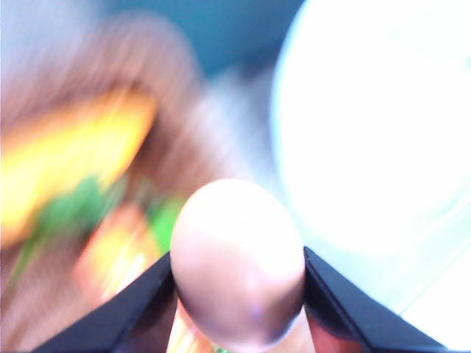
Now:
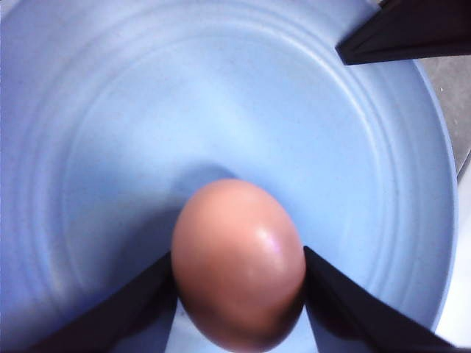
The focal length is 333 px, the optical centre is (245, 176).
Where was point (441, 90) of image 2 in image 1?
out of view
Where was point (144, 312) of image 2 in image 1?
on the gripper
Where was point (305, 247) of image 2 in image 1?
on the gripper
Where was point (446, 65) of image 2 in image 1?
out of view
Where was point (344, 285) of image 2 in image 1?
on the gripper
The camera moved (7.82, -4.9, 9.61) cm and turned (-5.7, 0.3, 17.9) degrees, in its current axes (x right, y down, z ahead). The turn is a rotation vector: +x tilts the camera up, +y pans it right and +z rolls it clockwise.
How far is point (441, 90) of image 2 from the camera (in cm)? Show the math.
Same point in image 1: out of view, so can't triangulate
Estimated depth ≈ 29.3 cm
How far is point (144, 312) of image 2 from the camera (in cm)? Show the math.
Same point in image 1: it moves with the camera, so can't triangulate
Estimated depth ≈ 8.6 cm
